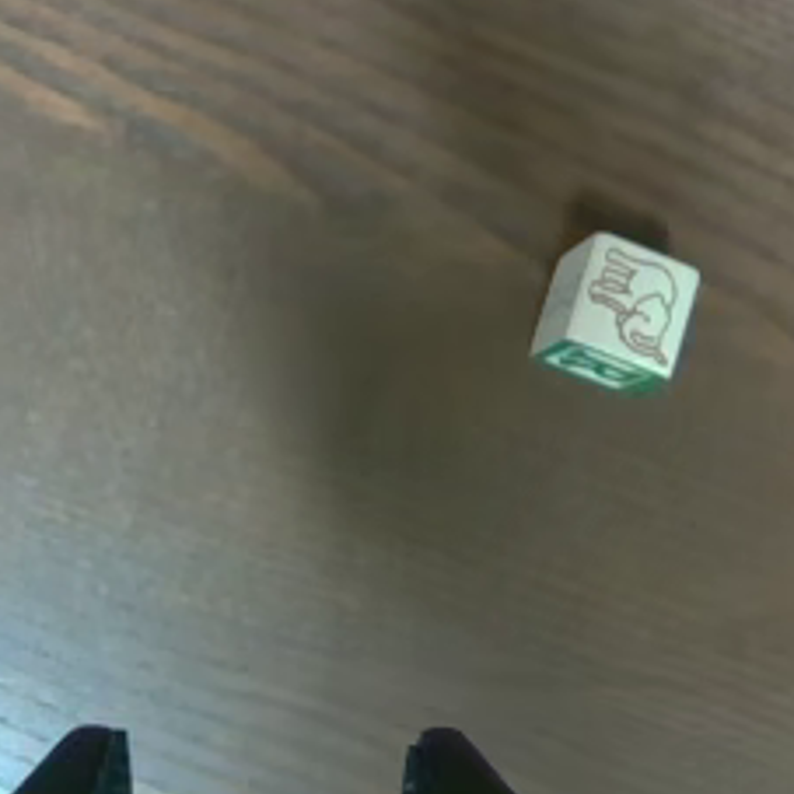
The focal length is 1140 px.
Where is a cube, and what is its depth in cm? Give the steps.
Location: (617, 302)
Edges: (552, 292), (684, 336)
Size in the image = √((684 − 552)² + (336 − 292)²) = 139 px
Actual size ≈ 3.5 cm
Distance from the camera = focal length × actual size / size in the image = 1140 × 3.5 / 139 = 28.7 cm
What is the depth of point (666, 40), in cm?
33.7
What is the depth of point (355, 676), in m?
0.299
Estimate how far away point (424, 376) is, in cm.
31.3
